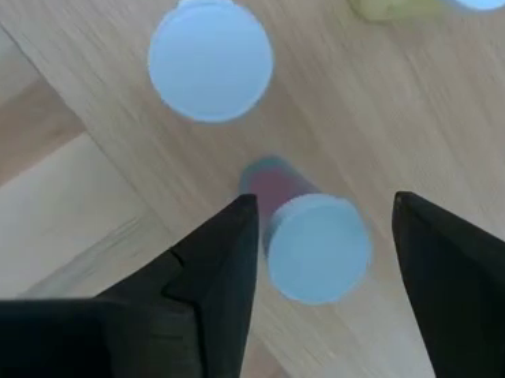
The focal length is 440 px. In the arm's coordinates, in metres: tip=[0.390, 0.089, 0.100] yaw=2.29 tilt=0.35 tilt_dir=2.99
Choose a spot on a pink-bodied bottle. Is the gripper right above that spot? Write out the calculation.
Pink-bodied bottle: pixel (317, 244)
Spot straight below the gripper: (326, 213)
Offset right in the picture ≈ -0.004 m
Offset up in the picture ≈ -0.006 m
Picture right, in the arm's axes = (cos(yaw), sin(yaw)) = (cos(2.29), sin(2.29)) = (-0.659, 0.752)
Picture up, in the arm's axes = (-sin(yaw), cos(yaw)) = (-0.752, -0.659)
Move = offset right × picture right + offset up × picture up = -0.004 × (-0.659, 0.752) + (-0.006) × (-0.752, -0.659) = (0.007, 0.001) m
Goal = tip + move = (0.390, 0.089) + (0.007, 0.001) = (0.397, 0.090) m
Length of the move = √(0.007² + 0.001²) = 0.007 m
Lined up (within 0.02 m)? 0.007 < 0.02, so yes
